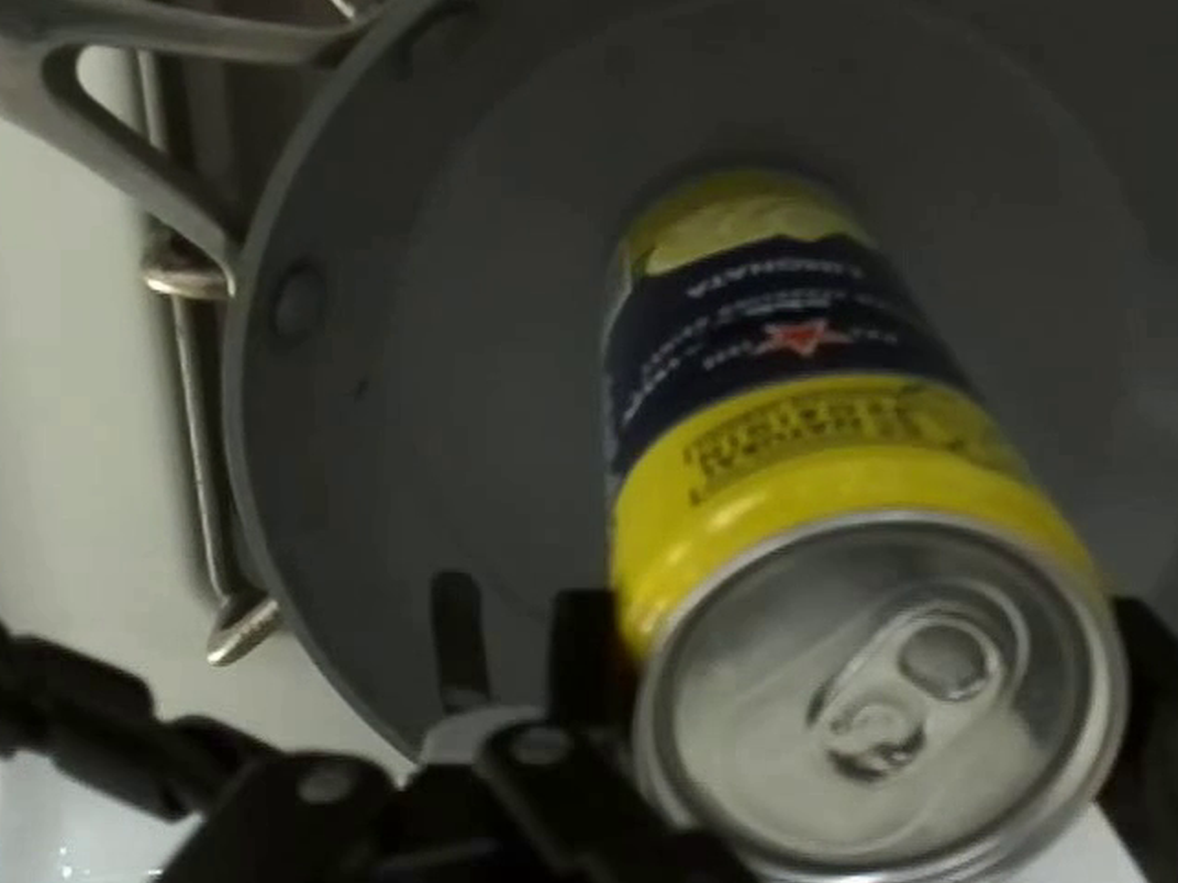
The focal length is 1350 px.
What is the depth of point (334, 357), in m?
0.268
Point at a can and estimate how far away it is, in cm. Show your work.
Location: (861, 608)
Edge pixels: (640, 669), (993, 424)
Size in pixels = √((993 − 640)² + (669 − 424)²) = 430 px
Actual size ≈ 5.2 cm
Depth = focal length × actual size / size in pixels = 1350 × 5.2 / 430 = 16.3 cm
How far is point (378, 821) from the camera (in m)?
0.112
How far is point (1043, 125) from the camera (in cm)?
25.8
